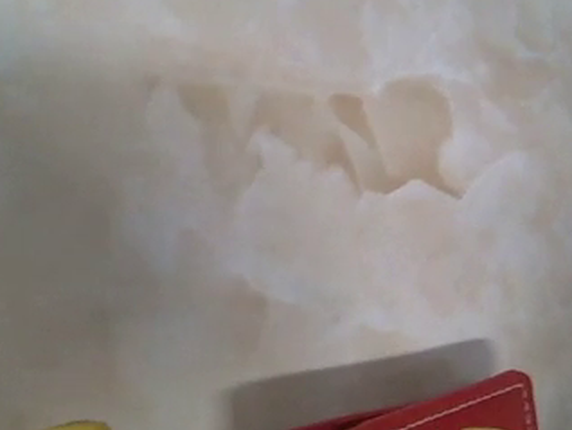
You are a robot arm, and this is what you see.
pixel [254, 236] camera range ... 130mm.
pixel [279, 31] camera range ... 137mm.
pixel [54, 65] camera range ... 107mm.
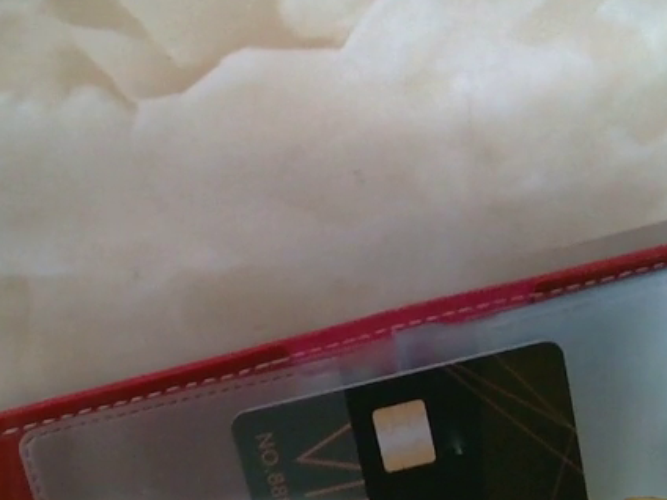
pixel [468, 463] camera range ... 102mm.
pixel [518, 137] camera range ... 107mm.
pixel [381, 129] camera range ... 104mm.
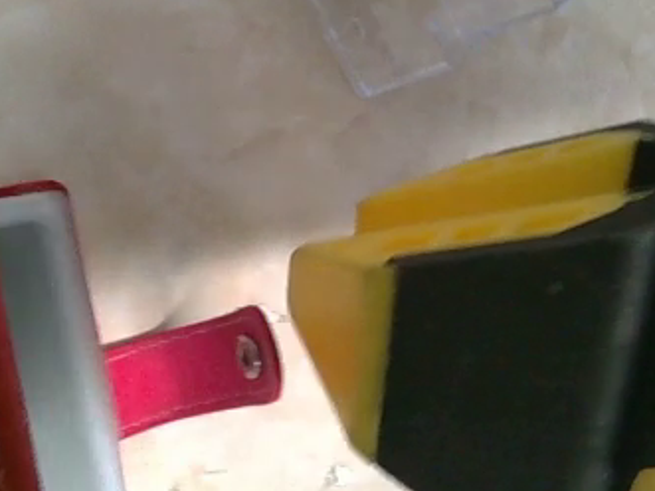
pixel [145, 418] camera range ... 179mm.
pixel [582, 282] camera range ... 107mm.
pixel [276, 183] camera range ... 217mm.
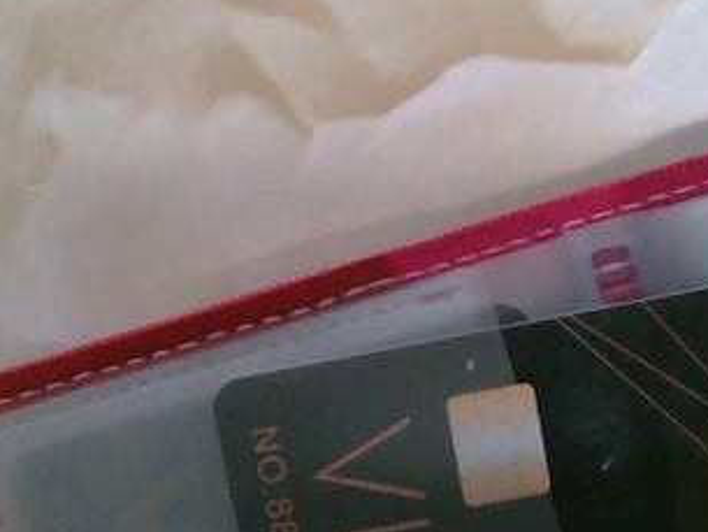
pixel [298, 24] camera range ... 96mm.
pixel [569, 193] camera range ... 97mm.
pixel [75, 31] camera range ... 97mm.
